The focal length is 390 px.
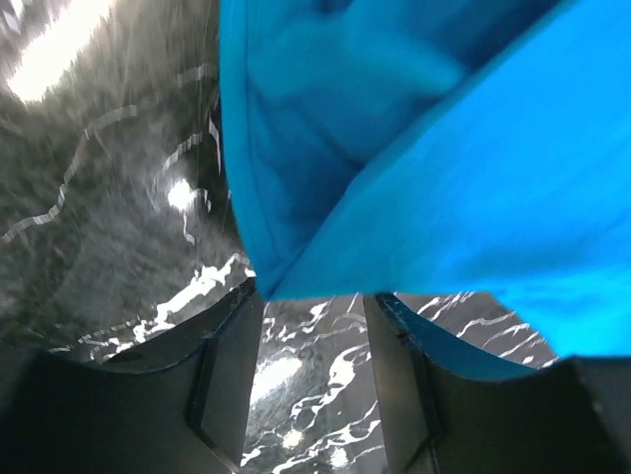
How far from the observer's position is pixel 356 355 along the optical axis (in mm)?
210

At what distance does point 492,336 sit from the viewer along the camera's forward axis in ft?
0.722

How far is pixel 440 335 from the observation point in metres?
0.092

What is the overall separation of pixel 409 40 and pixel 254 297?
0.297 ft

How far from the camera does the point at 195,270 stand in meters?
0.158

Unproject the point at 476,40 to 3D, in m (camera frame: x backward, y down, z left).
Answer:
(-0.109, -0.055, -0.046)

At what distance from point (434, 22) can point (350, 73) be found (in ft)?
0.089

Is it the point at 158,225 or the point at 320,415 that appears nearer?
the point at 158,225

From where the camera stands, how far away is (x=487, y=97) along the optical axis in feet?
0.358

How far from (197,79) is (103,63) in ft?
0.083

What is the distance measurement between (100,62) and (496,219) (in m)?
0.130

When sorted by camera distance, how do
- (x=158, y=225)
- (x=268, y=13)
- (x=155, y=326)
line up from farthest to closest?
(x=155, y=326) → (x=158, y=225) → (x=268, y=13)

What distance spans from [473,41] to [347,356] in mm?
158

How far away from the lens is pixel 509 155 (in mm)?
120

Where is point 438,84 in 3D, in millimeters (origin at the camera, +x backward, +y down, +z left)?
(-109, -43, -35)

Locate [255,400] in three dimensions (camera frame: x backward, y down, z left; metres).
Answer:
(-0.219, 0.093, 0.034)

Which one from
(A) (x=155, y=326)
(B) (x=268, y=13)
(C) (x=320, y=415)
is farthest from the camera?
(C) (x=320, y=415)

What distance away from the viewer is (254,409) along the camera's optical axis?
0.737 ft

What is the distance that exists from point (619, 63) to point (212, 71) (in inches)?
4.59

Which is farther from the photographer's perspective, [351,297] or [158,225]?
[351,297]

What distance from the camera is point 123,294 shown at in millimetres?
159

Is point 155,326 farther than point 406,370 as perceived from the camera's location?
Yes

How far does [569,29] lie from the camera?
102 mm
